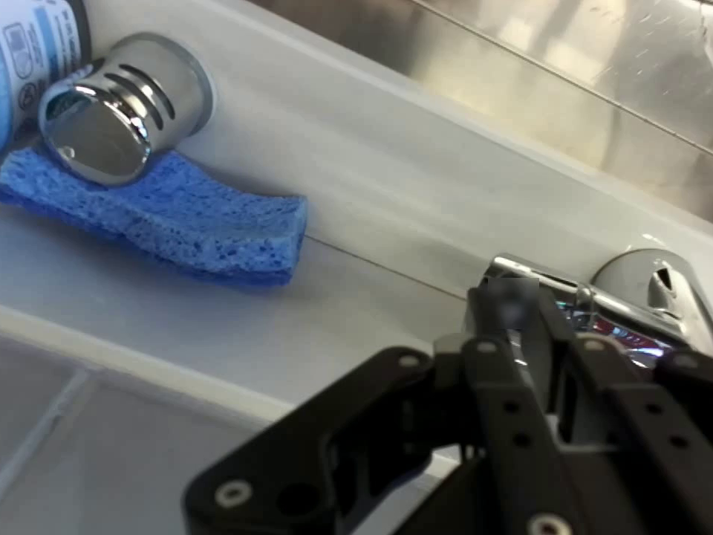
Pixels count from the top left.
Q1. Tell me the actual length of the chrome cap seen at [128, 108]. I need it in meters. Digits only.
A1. 0.069

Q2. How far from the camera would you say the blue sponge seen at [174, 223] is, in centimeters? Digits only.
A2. 22.0

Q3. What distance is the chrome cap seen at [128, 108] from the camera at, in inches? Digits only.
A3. 7.8

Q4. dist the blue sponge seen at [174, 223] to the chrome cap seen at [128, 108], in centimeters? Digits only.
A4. 4.6

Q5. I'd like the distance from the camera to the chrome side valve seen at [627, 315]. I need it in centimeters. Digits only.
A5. 22.4

